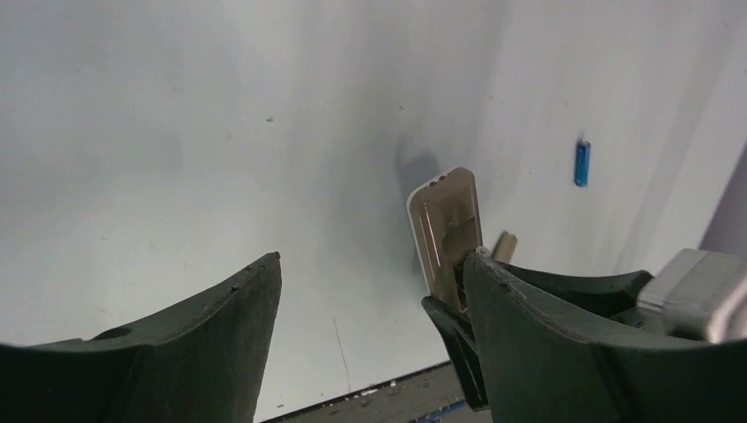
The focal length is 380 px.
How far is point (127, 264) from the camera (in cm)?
18.0
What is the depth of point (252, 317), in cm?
11.5
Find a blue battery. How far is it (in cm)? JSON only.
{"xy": [582, 145], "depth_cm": 34.1}
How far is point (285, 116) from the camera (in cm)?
19.6
